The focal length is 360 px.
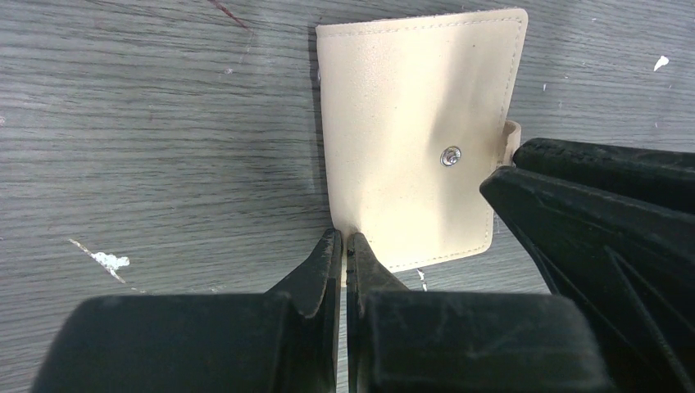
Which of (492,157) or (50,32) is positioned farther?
(492,157)

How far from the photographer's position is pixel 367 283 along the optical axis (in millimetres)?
89

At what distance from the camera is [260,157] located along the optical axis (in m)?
0.130

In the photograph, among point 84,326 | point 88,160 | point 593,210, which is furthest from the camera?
point 88,160

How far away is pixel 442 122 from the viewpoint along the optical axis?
0.137 metres

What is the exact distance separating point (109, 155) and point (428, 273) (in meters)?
0.148

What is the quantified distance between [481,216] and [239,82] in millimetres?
116

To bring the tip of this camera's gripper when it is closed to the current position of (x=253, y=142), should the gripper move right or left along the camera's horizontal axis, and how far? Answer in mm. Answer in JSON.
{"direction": "left", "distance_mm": 31}

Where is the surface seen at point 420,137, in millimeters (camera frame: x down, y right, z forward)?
(-24, 28, 137)

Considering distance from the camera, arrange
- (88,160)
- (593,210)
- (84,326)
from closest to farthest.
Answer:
(84,326) < (593,210) < (88,160)

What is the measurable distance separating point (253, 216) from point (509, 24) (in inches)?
4.65

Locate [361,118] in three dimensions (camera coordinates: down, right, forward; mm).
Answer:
(-29, 5, 128)

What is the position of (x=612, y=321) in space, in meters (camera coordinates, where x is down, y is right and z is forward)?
(0.034, 0.075, 0.098)

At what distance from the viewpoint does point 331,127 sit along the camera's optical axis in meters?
0.128

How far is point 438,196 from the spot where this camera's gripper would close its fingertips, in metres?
0.045

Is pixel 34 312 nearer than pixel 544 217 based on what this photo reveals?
No

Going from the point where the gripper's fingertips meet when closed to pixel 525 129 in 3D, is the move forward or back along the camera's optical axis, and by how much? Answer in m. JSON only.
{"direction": "forward", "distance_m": 0.023}

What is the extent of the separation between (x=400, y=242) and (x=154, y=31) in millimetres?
118

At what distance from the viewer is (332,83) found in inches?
4.80

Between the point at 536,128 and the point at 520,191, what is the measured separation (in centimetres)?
9.4

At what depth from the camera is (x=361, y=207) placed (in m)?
0.143

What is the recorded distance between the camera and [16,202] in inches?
4.24

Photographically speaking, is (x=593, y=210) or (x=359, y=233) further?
(x=359, y=233)

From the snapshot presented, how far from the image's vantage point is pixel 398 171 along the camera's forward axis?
5.54 inches

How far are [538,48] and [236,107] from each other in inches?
5.30

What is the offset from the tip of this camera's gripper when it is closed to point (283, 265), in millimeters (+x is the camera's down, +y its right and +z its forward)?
(11, -24, 2)

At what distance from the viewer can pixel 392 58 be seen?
121 mm
